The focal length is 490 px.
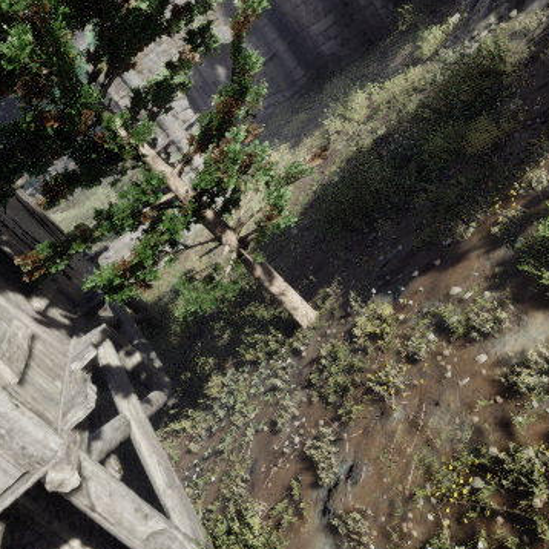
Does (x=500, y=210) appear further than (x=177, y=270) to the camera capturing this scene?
No

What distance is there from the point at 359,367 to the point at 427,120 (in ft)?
19.6

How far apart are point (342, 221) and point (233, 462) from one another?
4718 mm

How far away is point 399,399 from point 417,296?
146 cm

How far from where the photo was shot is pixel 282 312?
996 centimetres

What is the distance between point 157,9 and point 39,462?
596 centimetres

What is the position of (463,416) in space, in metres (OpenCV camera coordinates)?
(1.82, 1.34, 5.06)

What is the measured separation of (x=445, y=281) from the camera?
6.38 meters

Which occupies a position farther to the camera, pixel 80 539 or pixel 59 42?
pixel 80 539

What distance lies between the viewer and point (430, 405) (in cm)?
544

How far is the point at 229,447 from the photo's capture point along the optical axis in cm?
832

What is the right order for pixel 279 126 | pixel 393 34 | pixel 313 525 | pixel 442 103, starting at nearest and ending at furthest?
pixel 313 525 < pixel 442 103 < pixel 393 34 < pixel 279 126

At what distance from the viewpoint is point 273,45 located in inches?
749

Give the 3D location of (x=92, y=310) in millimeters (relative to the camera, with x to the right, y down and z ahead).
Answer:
(-3339, 632, 8858)

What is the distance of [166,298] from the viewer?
53.1 ft

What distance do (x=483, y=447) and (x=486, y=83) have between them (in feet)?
22.7

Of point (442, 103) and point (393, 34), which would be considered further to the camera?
point (393, 34)

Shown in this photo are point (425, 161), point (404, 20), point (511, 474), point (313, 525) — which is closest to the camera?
point (511, 474)

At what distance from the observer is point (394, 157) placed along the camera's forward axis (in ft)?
33.4

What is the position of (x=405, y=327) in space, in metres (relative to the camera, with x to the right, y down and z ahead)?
(1.64, 0.64, 6.44)

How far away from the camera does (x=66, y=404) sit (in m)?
5.67

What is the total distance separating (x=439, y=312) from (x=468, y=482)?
203 cm

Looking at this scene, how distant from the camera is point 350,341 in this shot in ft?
23.9
